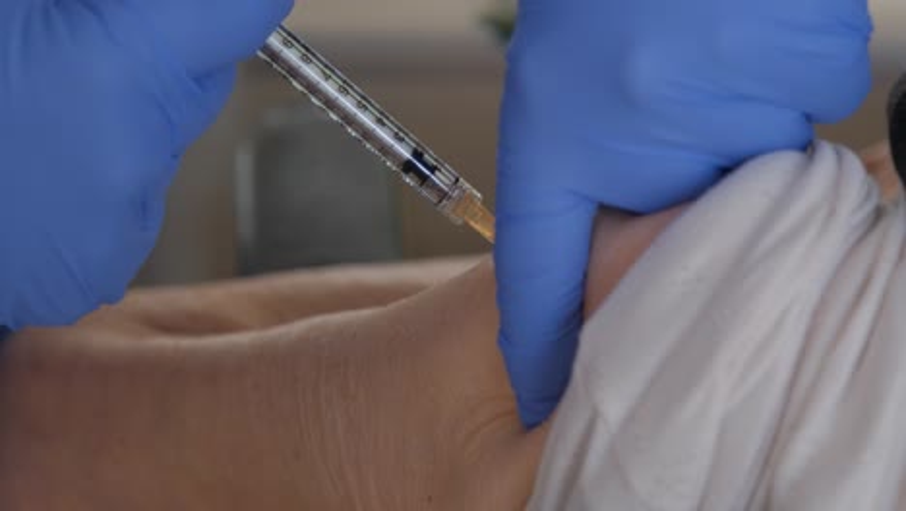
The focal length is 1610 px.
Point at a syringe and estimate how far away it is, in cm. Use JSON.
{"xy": [378, 130], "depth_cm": 31.6}
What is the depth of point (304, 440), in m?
0.333
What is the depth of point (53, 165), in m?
0.281
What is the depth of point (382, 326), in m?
0.333
